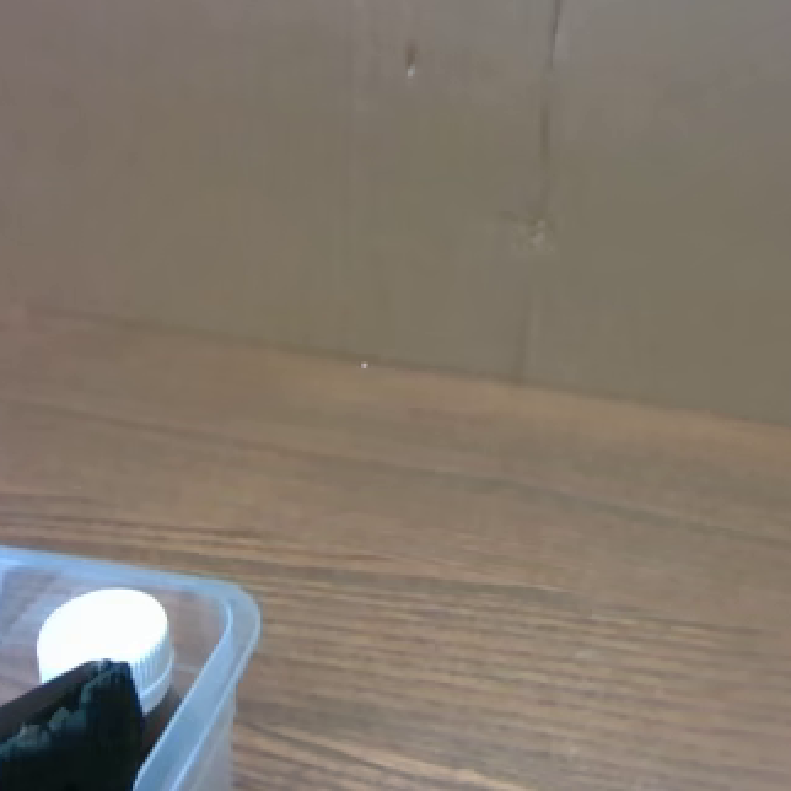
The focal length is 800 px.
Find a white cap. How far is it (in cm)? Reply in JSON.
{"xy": [106, 625], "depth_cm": 20.2}
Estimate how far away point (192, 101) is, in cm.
60.9
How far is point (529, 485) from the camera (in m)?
0.510
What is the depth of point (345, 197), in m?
0.618
